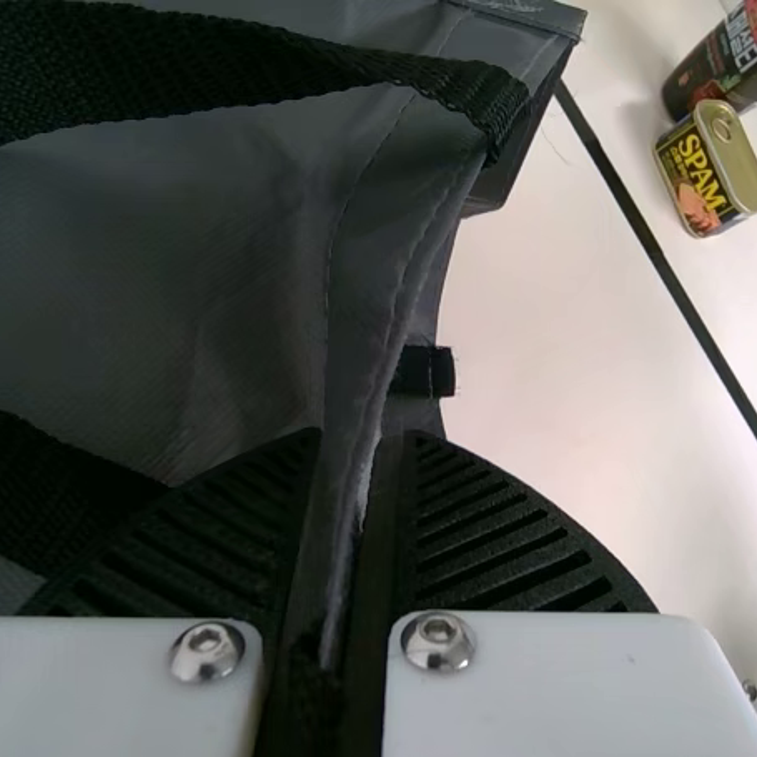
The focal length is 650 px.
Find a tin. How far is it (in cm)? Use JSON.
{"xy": [709, 165], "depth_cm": 46.1}
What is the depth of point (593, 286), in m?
0.423
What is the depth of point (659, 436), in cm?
42.1
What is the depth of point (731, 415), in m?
0.464
